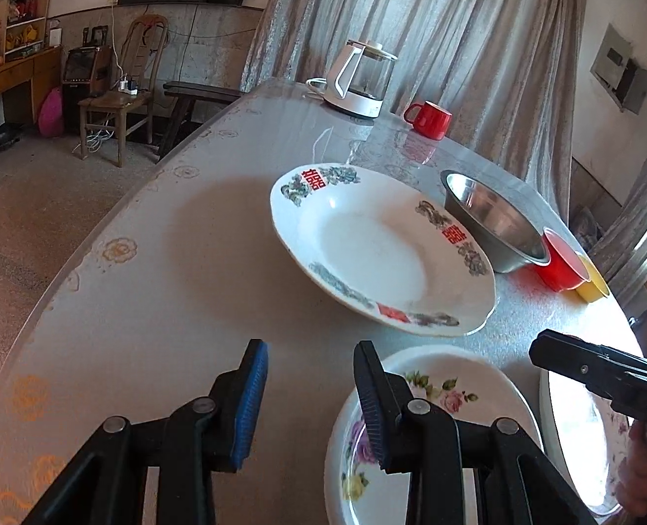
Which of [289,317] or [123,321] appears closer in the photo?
[123,321]

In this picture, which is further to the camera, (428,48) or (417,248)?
(428,48)

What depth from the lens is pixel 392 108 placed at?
1.721 m

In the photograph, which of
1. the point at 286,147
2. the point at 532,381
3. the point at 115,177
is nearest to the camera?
the point at 532,381

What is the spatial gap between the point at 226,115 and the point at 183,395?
410mm

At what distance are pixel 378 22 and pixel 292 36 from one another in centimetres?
51.4

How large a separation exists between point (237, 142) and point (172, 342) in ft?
0.909

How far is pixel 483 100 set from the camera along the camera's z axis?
1.506 m

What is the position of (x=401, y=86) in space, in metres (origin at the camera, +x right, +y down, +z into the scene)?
(0.494, -1.094, 1.613)

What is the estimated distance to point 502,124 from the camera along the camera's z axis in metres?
1.528

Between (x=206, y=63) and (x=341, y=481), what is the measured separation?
7.210 feet

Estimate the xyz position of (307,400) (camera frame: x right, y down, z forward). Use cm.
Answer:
(-0.8, 7.5, 15.3)

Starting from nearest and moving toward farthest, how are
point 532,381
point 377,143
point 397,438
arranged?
point 397,438, point 532,381, point 377,143

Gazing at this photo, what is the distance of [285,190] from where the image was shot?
0.749ft

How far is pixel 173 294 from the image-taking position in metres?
0.171

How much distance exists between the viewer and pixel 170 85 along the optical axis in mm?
1531

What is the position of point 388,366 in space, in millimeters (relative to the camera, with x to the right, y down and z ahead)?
(34, 54, 149)

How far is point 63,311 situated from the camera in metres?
0.131

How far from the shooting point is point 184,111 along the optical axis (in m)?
1.586

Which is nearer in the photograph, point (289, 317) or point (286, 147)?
point (289, 317)

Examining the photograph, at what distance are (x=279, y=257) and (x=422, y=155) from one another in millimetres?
463

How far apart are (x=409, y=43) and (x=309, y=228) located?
1.808m

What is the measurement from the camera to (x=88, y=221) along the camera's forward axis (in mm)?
1113
